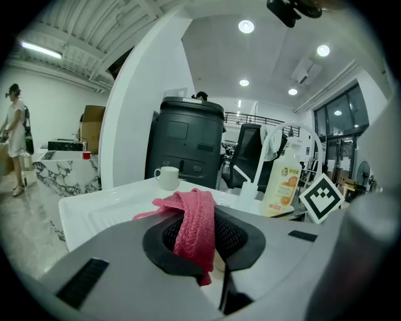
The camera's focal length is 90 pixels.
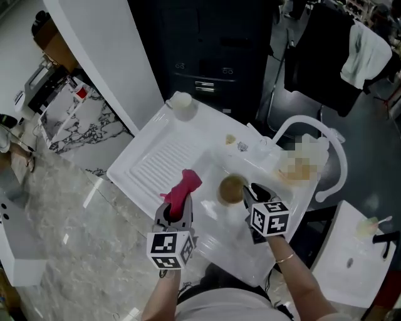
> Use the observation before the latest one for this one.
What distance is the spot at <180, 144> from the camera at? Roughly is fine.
67cm
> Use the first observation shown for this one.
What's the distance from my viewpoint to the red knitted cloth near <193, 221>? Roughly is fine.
8cm
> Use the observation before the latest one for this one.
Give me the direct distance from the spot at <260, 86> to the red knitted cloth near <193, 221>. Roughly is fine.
614cm
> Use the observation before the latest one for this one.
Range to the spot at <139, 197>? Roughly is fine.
31cm
